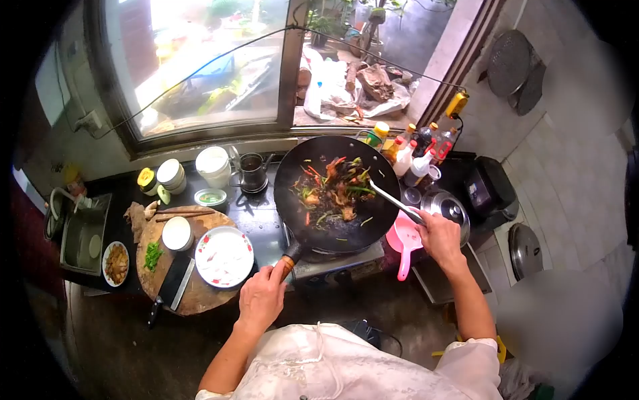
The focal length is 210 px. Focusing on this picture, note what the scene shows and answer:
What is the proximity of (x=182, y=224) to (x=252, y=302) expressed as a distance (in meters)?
0.356

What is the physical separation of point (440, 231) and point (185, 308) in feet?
2.214

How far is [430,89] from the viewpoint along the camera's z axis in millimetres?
792

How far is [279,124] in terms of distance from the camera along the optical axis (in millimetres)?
744

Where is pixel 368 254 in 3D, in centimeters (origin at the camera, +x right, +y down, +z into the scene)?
(14.6, 16.4, 58.6)

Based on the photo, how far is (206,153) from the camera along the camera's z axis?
2.135 feet

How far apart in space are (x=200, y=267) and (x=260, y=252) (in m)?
0.213

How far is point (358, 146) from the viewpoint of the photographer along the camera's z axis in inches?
25.05

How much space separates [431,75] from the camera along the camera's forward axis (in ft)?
2.415

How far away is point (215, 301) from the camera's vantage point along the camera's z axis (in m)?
0.490

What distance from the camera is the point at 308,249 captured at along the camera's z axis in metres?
0.547

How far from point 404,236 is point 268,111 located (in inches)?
27.92

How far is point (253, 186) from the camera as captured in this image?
733 millimetres

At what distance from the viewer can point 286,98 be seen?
26.12 inches

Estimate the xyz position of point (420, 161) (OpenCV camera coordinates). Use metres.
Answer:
(0.421, -0.159, 0.780)

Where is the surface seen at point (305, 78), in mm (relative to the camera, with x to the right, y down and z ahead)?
(-71, -560, 838)

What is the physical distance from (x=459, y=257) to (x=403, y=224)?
498 millimetres
